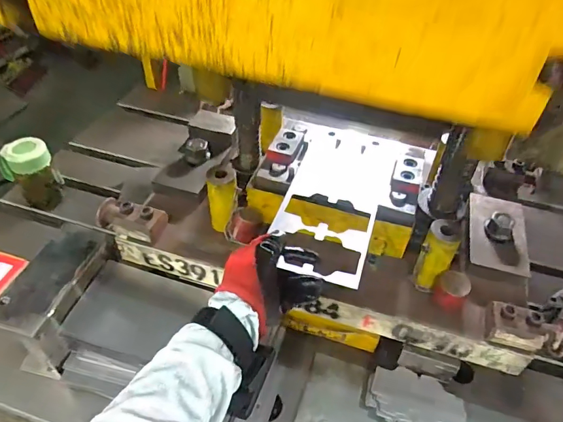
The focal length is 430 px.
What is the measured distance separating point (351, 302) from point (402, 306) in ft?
0.22

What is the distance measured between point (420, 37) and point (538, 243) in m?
0.87

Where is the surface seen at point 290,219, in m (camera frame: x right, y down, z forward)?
(0.012, 0.011, 0.534)

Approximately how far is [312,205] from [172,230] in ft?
0.71

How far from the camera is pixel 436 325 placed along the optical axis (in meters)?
0.54

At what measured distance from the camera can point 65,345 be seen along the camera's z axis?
59.5 centimetres

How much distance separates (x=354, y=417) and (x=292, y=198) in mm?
307

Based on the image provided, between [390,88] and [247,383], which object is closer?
[390,88]

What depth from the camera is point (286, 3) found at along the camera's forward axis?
198 millimetres

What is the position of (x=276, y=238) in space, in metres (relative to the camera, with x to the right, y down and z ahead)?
(-0.005, 0.031, 0.487)

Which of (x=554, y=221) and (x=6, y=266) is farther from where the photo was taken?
(x=554, y=221)

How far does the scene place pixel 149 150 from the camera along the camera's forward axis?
42.51 inches

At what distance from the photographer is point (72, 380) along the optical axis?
0.59 meters

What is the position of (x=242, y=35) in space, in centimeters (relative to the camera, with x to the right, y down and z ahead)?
(-1.9, -8.8, 21.5)

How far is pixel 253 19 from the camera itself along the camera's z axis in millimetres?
208

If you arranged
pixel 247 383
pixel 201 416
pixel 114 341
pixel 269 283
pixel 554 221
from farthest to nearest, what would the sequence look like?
pixel 554 221
pixel 114 341
pixel 269 283
pixel 247 383
pixel 201 416

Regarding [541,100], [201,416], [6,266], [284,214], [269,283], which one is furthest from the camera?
[6,266]

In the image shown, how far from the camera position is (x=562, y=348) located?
0.49 metres

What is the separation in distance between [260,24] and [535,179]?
2.214 ft

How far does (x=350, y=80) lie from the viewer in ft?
0.69

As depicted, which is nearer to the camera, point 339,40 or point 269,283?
point 339,40

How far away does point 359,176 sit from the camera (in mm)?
603
